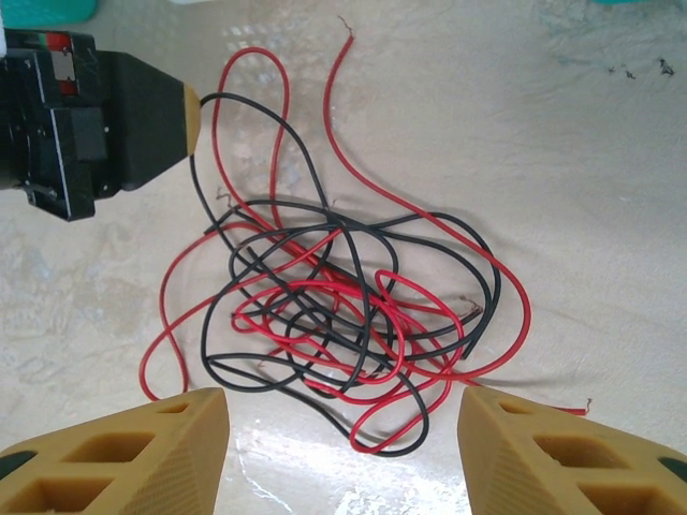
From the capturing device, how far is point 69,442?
0.068 m

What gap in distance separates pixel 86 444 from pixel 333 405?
0.203m

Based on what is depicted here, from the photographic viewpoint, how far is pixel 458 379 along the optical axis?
0.756ft

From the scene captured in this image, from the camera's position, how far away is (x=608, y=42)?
0.229 m

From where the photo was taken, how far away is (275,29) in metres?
0.292

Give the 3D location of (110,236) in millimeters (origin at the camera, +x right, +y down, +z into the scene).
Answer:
(-176, -14, 320)

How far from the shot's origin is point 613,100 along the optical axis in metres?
0.227

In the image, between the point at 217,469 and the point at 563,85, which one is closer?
the point at 217,469

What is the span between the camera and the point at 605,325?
21.9 cm

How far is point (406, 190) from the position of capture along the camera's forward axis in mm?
256

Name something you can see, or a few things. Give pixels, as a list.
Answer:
- cables [344, 311]

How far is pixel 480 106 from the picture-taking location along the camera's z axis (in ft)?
0.810

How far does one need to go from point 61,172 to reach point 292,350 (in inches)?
6.08

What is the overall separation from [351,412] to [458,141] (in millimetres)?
175

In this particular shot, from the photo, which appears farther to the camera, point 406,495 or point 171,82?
point 406,495

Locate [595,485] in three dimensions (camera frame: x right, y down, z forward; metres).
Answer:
(0.036, 0.032, 0.059)

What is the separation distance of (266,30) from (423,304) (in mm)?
216
